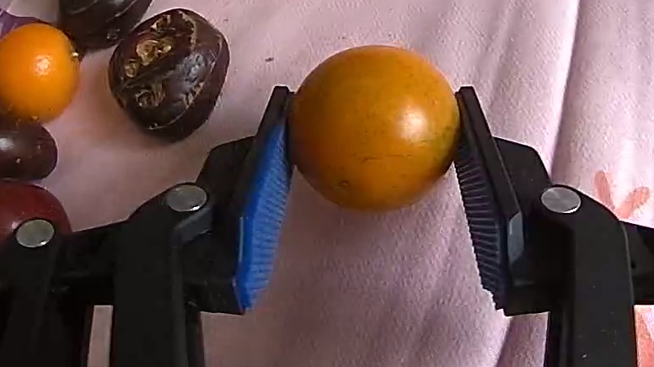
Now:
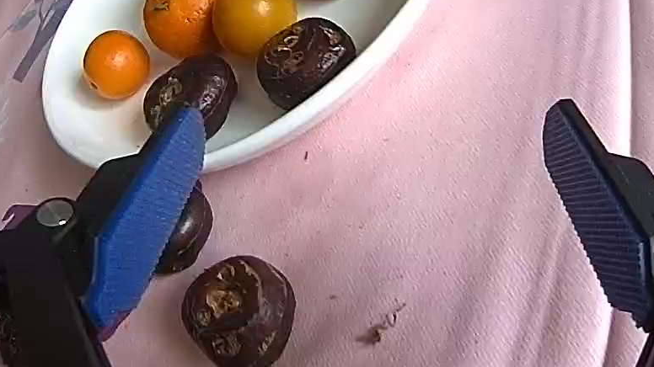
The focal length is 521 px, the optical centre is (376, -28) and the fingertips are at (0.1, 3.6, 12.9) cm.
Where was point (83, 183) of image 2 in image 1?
out of view
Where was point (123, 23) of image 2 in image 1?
out of view
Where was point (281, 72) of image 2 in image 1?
out of view
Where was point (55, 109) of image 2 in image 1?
out of view
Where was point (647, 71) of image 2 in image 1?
out of view
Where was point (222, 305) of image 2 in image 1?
[152, 53]
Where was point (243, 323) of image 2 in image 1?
[172, 66]
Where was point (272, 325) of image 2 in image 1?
[202, 74]
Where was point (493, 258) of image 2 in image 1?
[441, 21]
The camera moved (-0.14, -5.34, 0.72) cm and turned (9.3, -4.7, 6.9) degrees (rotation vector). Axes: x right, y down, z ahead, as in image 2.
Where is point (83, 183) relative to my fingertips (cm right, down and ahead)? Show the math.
In image 1: out of view, so can't triangulate
Depth by eye ≈ 23.1 cm
Right of the camera ≈ -15.7 cm
Down from the camera ≈ 11.4 cm
Offset = (right, down, depth) − fingertips = (-15.7, 11.4, 23.1) − (0.1, 3.6, 12.9) = (-15.8, 7.8, 10.2) cm
Between the fingers? no
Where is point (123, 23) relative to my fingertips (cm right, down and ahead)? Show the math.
In image 1: out of view, so can't triangulate
Depth by eye ≈ 31.4 cm
Right of the camera ≈ -16.7 cm
Down from the camera ≈ 3.4 cm
Offset = (right, down, depth) − fingertips = (-16.7, 3.4, 31.4) − (0.1, 3.6, 12.9) = (-16.8, -0.2, 18.5) cm
Between the fingers? no
